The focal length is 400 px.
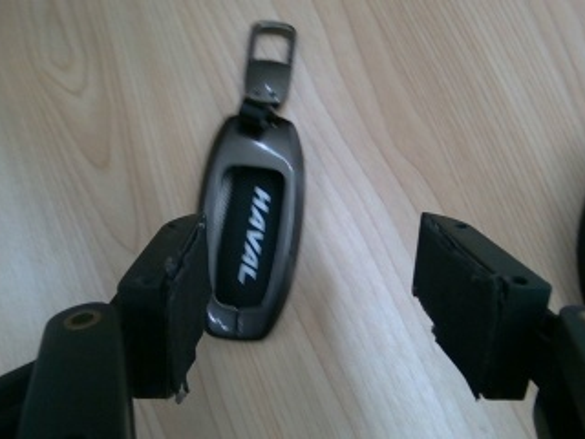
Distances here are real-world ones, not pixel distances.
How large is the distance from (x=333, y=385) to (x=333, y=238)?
59 millimetres

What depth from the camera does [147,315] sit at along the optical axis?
0.07 m

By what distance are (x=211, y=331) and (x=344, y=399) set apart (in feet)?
0.20

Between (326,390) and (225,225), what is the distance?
0.08 metres

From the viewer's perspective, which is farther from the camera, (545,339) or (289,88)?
(289,88)

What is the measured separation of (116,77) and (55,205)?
63 millimetres

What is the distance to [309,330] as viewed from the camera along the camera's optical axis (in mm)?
162

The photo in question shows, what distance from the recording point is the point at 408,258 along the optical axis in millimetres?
170

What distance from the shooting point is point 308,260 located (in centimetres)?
16.7

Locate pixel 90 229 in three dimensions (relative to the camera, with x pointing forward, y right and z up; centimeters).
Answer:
(16.3, -8.4, -0.4)

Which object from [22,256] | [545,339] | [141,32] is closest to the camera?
[545,339]

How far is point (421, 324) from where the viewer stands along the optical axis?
16.6 centimetres

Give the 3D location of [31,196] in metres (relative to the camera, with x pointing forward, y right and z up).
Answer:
(0.163, -0.110, 0.010)

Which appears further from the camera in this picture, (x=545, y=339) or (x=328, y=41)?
(x=328, y=41)

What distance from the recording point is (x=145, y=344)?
0.07 metres

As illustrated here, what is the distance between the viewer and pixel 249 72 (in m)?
0.17

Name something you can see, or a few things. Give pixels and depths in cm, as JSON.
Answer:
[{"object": "fob", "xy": [253, 227], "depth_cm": 15.5}]

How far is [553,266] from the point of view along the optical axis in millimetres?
174
